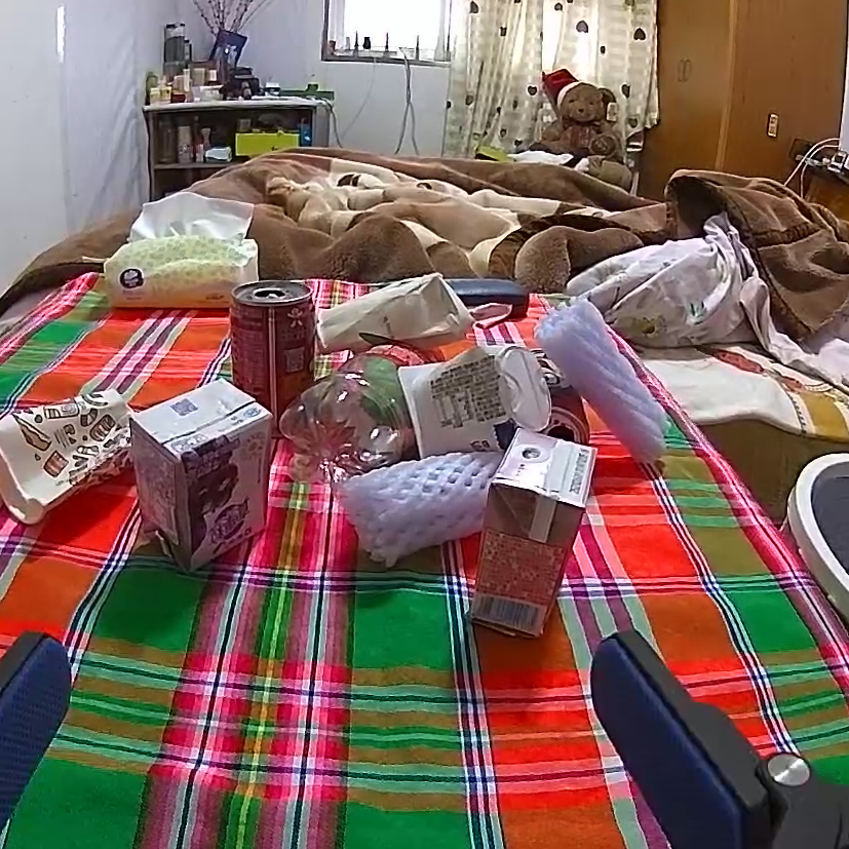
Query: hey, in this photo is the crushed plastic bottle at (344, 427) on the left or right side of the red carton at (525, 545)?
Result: Left.
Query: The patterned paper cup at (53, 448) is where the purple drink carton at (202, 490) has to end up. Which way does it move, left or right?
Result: Left.
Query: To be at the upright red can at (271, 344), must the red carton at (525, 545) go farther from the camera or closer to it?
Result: Farther.
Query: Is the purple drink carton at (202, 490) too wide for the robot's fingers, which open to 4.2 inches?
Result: No.
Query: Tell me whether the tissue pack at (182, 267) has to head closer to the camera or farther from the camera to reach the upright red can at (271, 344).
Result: Closer.
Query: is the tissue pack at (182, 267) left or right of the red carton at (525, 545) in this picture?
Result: Left.
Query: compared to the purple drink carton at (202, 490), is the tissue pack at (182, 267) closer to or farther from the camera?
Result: Farther.
